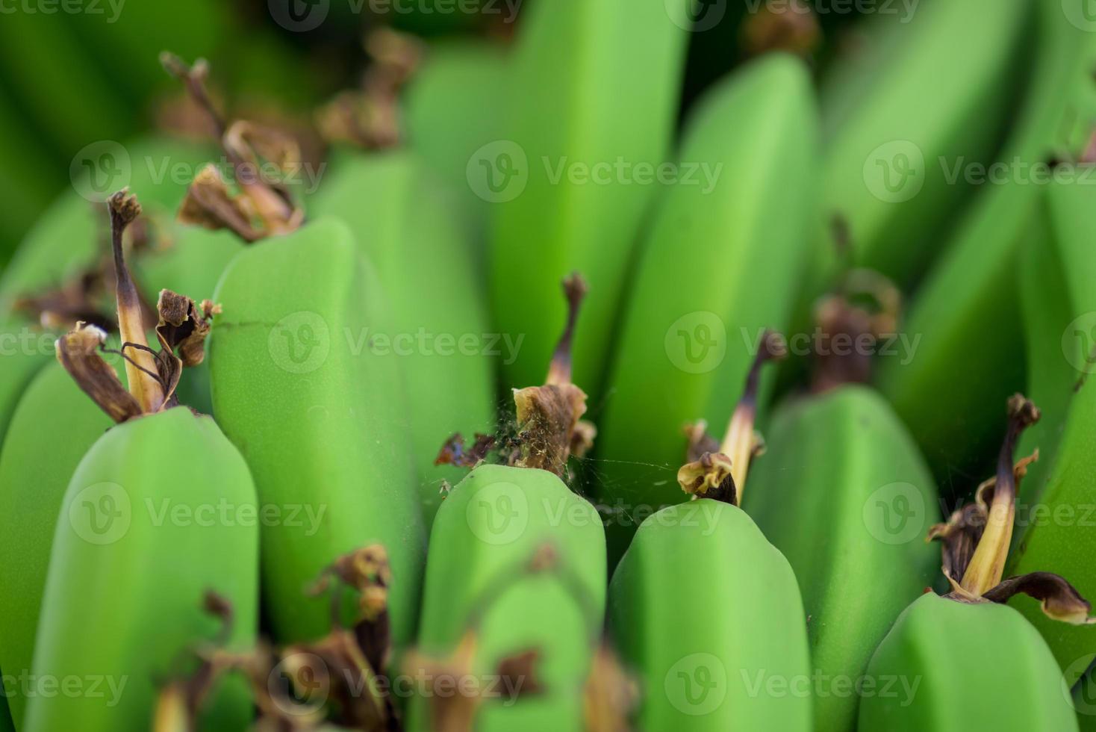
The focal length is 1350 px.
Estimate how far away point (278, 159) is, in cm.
29.4
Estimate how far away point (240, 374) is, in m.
0.236
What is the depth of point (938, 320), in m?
0.298
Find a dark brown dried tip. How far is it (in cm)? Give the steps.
Location: (554, 405)
Edges: (543, 468), (578, 275)
Apparent span = sqrt((578 - 543)**2 + (468 - 275)**2) = 196 px
Actual span ~ 3.4 cm
Distance = focal length * actual span / apparent span = 1350 * 3.4 / 196 = 23.4 cm
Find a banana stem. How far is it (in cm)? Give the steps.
Location: (131, 311)
Edges: (116, 193), (147, 412)
Apparent span = sqrt((147 - 116)**2 + (412 - 193)**2) = 221 px
Actual span ~ 3.8 cm
Distance = focal length * actual span / apparent span = 1350 * 3.8 / 221 = 23.2 cm
